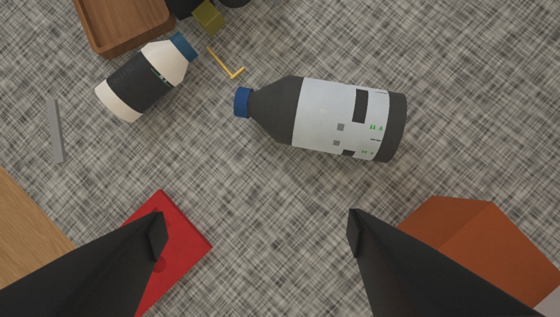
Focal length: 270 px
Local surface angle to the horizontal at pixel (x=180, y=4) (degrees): 90°
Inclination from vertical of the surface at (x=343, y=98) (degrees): 71°
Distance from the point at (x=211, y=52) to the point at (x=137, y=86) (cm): 9.0 centimetres
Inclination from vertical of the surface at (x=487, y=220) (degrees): 90°
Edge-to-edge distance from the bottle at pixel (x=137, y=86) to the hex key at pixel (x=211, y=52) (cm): 1.3 centimetres
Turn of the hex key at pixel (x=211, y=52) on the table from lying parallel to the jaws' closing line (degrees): 50°
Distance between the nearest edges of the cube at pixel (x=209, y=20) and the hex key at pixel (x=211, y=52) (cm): 1.1 centimetres
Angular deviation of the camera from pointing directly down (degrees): 6°
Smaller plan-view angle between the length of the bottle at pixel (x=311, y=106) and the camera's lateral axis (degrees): 11°
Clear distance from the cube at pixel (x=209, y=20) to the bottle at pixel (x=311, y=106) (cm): 8.5 centimetres
